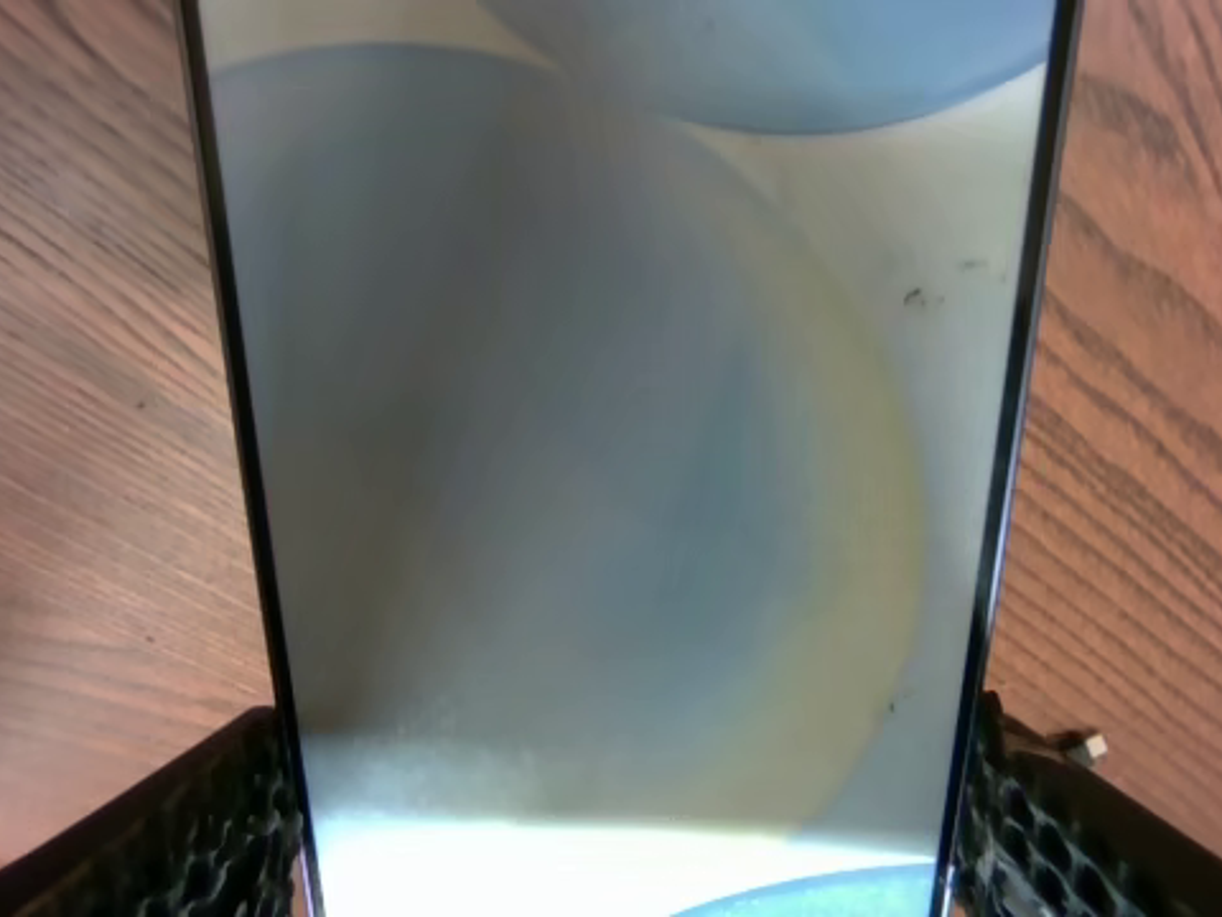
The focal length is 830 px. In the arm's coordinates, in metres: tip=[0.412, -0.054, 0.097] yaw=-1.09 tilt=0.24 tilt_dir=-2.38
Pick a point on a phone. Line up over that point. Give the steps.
Phone: pixel (630, 238)
Going straight down, the gripper lands at: (633, 753)
Error right in the image: about 0.000 m
Error up in the image: about 0.056 m
Image right, in the arm's axes = (cos(yaw), sin(yaw)) = (cos(-1.09), sin(-1.09)) = (0.462, -0.887)
Image up, in the arm's axes = (-sin(yaw), cos(yaw)) = (0.887, 0.462)
Move = error right * image right + error up * image up = 0.000 * (0.462, -0.887) + 0.056 * (0.887, 0.462) = (0.050, 0.026) m
Goal = tip + move = (0.412, -0.054) + (0.050, 0.026) = (0.462, -0.028) m
Distance to move = sqrt(0.050^2 + 0.026^2) = 0.056 m
Lined up before the move (within 0.02 m)? 0.056 >= 0.02, so no
